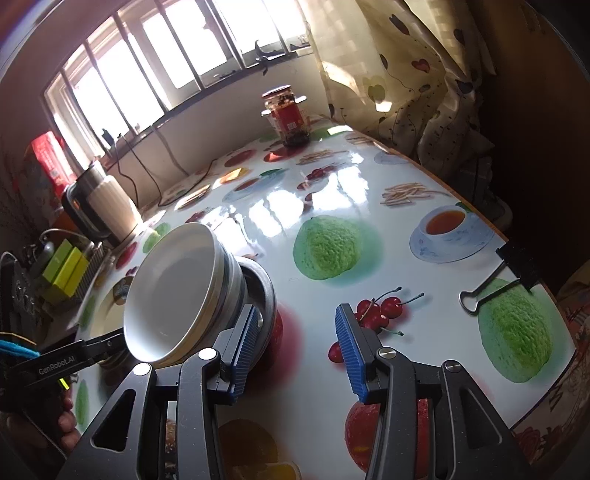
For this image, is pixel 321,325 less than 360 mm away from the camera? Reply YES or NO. YES
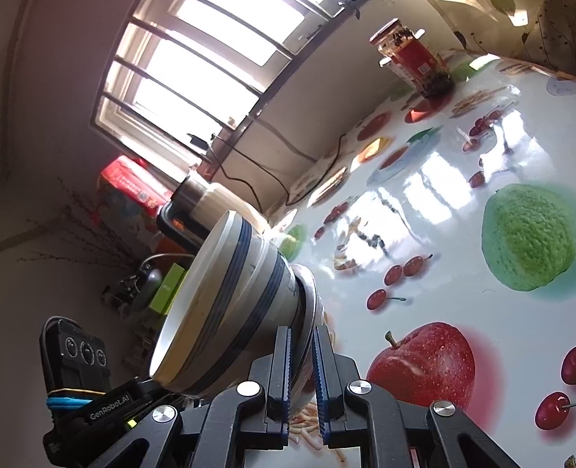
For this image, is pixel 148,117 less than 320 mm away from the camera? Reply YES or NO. NO
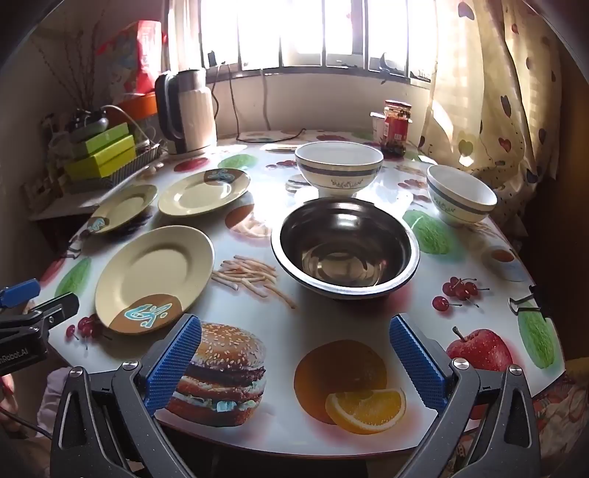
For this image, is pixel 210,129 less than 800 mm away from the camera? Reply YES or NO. YES
